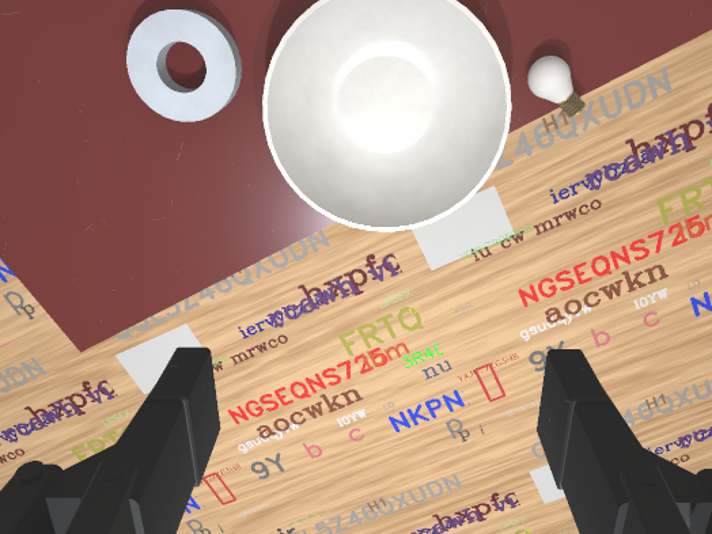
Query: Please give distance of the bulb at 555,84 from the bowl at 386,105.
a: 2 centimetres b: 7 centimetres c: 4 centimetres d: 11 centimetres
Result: d
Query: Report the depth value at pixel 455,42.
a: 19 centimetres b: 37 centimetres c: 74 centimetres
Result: b
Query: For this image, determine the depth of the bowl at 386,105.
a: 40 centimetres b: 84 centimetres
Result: a
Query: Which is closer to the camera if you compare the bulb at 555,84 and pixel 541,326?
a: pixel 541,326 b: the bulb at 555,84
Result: b
